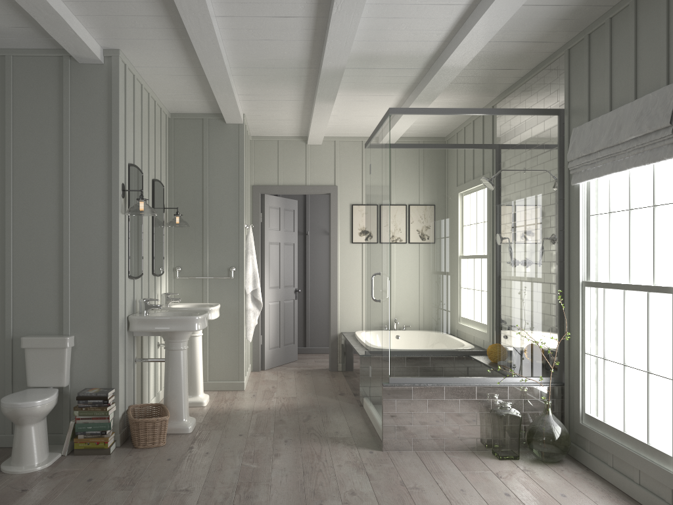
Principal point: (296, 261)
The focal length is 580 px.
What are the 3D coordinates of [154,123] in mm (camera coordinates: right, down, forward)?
(-1263, -1227, 5182)

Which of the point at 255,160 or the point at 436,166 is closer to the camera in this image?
the point at 436,166

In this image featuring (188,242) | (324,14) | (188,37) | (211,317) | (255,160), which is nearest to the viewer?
(324,14)

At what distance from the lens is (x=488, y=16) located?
328 centimetres

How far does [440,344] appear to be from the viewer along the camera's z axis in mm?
4022

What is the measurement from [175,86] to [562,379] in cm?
378

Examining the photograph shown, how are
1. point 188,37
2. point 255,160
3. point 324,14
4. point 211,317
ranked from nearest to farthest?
1. point 324,14
2. point 188,37
3. point 211,317
4. point 255,160

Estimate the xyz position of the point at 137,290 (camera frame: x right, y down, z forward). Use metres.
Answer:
(-1.25, 0.23, 4.60)

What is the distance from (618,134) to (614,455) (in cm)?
184

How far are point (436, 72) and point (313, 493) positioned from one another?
303cm

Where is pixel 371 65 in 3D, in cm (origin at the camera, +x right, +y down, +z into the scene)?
(57, -148, 439)

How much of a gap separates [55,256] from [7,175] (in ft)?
2.13

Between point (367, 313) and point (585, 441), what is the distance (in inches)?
77.5

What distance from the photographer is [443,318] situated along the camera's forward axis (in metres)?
4.02

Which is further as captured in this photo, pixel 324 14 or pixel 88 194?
pixel 88 194

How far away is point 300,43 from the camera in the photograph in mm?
3938

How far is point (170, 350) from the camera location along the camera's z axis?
4.43m

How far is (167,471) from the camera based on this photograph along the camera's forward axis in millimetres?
3587

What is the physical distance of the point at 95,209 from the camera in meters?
4.07

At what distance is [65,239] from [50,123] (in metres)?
0.82

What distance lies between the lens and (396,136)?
4017 mm

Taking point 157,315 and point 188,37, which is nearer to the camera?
point 188,37

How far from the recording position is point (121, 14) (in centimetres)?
349
